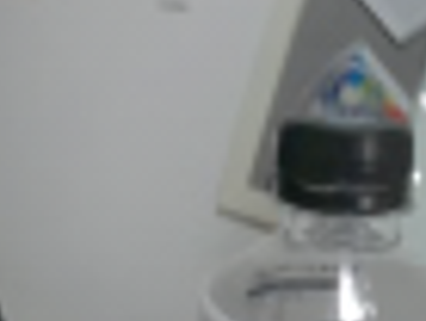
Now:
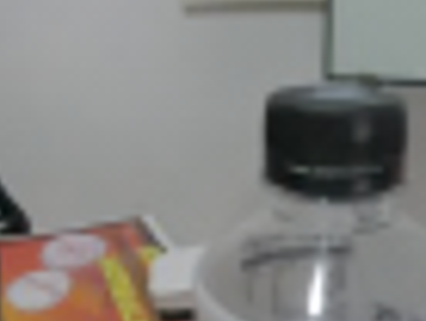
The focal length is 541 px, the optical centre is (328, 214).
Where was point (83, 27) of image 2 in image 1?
[120, 182]
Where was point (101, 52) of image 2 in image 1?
[130, 213]
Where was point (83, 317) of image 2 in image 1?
out of view
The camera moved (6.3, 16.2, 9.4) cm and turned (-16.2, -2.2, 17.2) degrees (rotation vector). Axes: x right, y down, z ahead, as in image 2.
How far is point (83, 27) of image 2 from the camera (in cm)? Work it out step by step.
In image 1: (120, 182)
Lens distortion: too large to triangulate
Depth: about 111.5 cm
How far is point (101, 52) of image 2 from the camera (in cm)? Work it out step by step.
In image 1: (130, 213)
Lens distortion: too large to triangulate
Depth: about 113.3 cm
